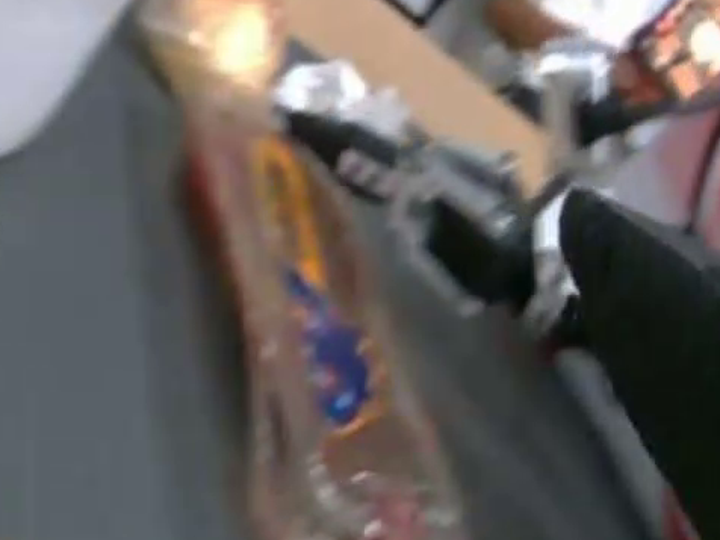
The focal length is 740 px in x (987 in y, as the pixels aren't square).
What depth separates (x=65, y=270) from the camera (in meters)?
0.286

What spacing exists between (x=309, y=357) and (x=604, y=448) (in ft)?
1.015

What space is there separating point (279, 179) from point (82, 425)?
0.159m

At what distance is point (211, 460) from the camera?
0.958 feet

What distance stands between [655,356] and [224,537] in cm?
20.0

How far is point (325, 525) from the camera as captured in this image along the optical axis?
290mm

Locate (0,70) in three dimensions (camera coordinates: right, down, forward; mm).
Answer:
(-124, -52, 236)

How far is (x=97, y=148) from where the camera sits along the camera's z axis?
0.342 metres

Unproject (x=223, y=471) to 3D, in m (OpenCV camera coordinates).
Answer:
(-0.055, 0.060, 0.294)

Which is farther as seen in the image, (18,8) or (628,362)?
(18,8)

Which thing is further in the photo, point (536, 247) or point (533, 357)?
point (533, 357)

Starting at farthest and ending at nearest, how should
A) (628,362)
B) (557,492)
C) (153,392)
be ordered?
1. (557,492)
2. (153,392)
3. (628,362)

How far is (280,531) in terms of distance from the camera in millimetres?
282

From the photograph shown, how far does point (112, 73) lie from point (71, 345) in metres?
0.159

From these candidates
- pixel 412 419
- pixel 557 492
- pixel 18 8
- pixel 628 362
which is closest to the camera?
pixel 628 362

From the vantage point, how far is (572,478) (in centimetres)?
50.1

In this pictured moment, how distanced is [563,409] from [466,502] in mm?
175

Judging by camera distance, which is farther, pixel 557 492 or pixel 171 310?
pixel 557 492

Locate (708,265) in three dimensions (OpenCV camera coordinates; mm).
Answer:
(44, -1, 106)

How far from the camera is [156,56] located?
16.24 inches

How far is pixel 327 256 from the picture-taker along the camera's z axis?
0.378 m

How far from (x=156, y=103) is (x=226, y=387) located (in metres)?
0.148

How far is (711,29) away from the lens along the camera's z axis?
1.591 m
